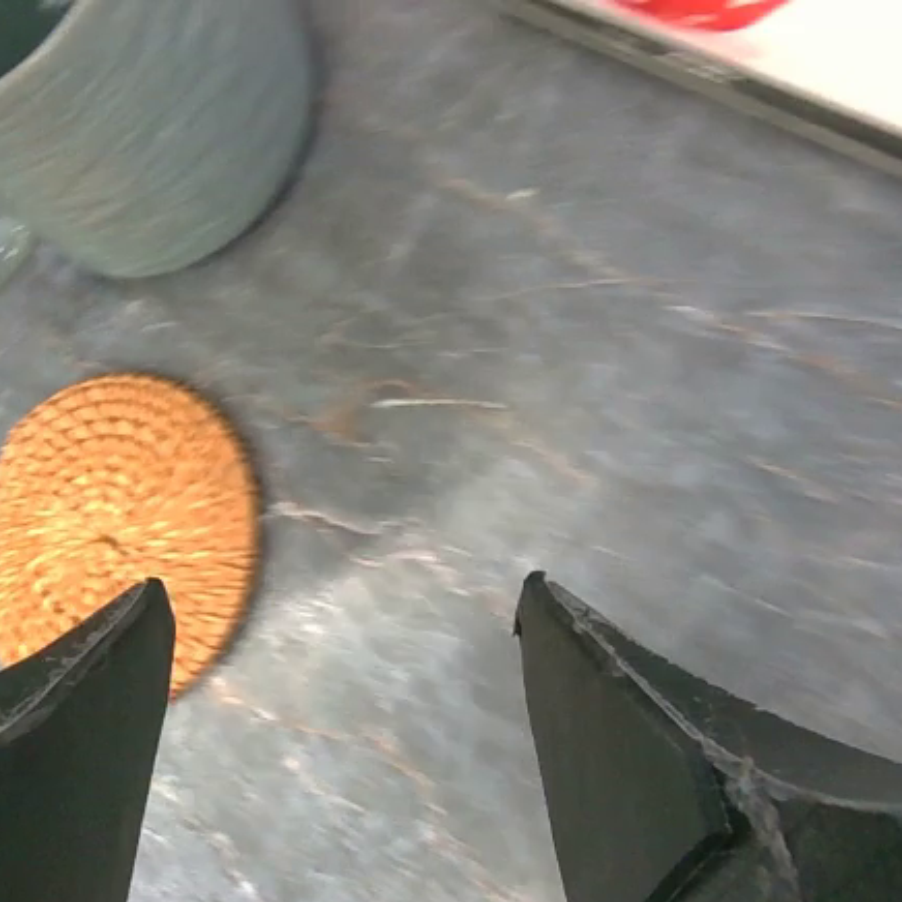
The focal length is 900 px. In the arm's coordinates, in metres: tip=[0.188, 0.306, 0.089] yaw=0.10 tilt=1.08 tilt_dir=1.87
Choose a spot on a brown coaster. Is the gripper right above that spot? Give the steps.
Brown coaster: pixel (123, 495)
Going straight down, the gripper lands at: (459, 615)
Gap right in the picture ≈ -0.098 m
Gap up in the picture ≈ 0.035 m
Picture right, in the arm's axes = (cos(yaw), sin(yaw)) = (cos(0.10), sin(0.10)) = (0.995, 0.100)
Picture up, in the arm's axes = (-sin(yaw), cos(yaw)) = (-0.100, 0.995)
Move = gap right × picture right + gap up × picture up = -0.098 × (0.995, 0.100) + 0.035 × (-0.100, 0.995) = (-0.101, 0.025) m
New position = tip + move = (0.188, 0.306) + (-0.101, 0.025) = (0.087, 0.331) m
Length of the move = √((-0.101)² + 0.025²) = 0.104 m
Lined up (within 0.02 m)? 0.104 ≥ 0.02, so no
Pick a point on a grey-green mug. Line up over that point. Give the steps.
Grey-green mug: pixel (110, 112)
Going straight down, the gripper lands at: (459, 615)
Gap right in the picture ≈ -0.062 m
Gap up in the picture ≈ 0.111 m
Picture right, in the arm's axes = (cos(yaw), sin(yaw)) = (cos(0.10), sin(0.10)) = (0.995, 0.100)
Picture up, in the arm's axes = (-sin(yaw), cos(yaw)) = (-0.100, 0.995)
Move = gap right × picture right + gap up × picture up = -0.062 × (0.995, 0.100) + 0.111 × (-0.100, 0.995) = (-0.073, 0.104) m
New position = tip + move = (0.188, 0.306) + (-0.073, 0.104) = (0.115, 0.410) m
Length of the move = √((-0.073)² + 0.104²) = 0.127 m
Lined up before moving (within 0.02 m)? 0.127 ≥ 0.02, so no
